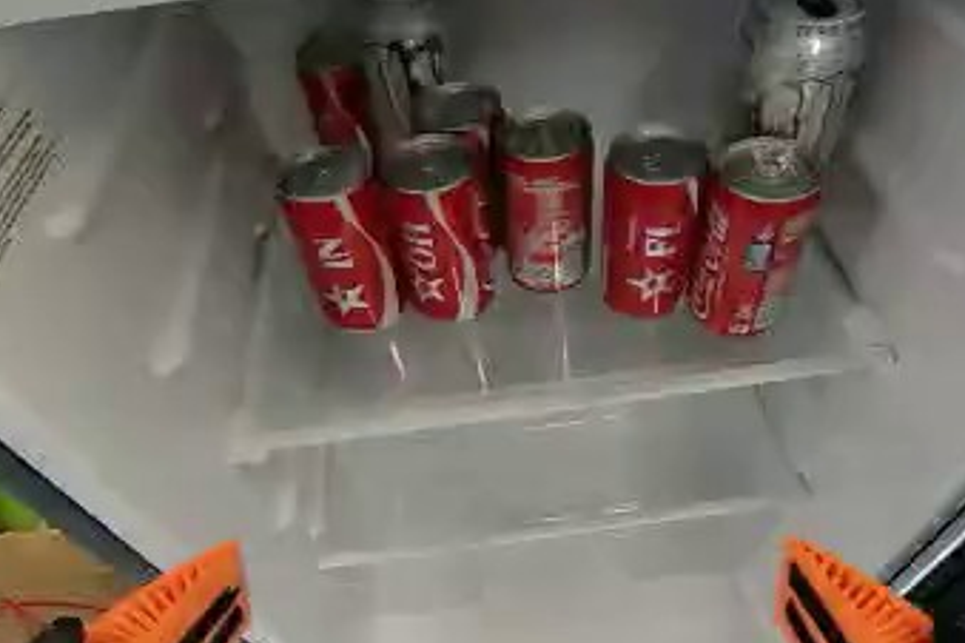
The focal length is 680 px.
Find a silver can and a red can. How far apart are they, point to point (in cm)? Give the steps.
Silver can: at (804, 32), depth: about 33.5 cm
Red can: at (328, 194), depth: about 36.2 cm
Difference in the image plane: about 25.3 cm
Depth difference = 36.2 - 33.5 = 2.7 cm
Straight-line distance = sqrt(difference in the image plane^2 + depth difference^2) = sqrt(25.3^2 + 2.7^2) = 25.4 cm
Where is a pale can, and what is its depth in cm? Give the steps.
Location: (653, 166)
Opposite edges: (632, 313), (661, 130)
Size in pixels = sqrt((661 - 632)^2 + (313 - 130)^2) = 185 px
Physical size: about 10.4 cm
Depth = focal length * physical size / size in pixels = 680 * 10.4 / 185 = 38.2 cm
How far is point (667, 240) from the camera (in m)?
0.377
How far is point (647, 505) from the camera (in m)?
0.561
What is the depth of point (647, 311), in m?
0.417
